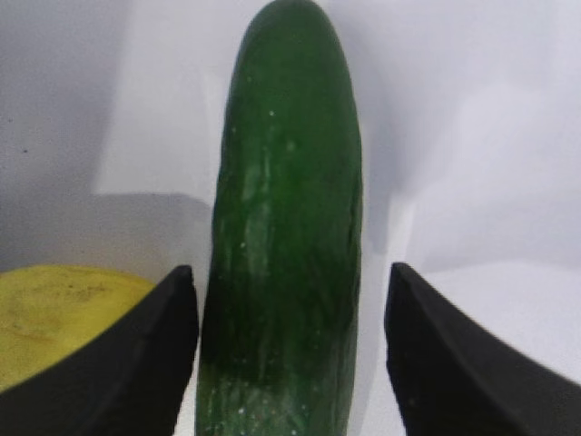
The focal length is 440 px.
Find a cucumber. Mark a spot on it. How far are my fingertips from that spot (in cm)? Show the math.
Where the fingertips would meet: pixel (288, 294), depth ≈ 12.1 cm
Cucumber: pixel (283, 227), depth ≈ 10.1 cm
Ahead = object depth - fingertip depth = 10.1 - 12.1 = -2.0 cm
Right of the fingertips ≈ -0.1 cm
Down from the fingertips ≈ -1.9 cm
Distance = √(ahead² + right² + down²) = √((-2.0)² + (-0.1)² + (-1.9)²) = 2.8 cm
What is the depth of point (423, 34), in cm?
13.0
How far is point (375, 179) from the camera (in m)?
0.137
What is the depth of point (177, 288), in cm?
10.1
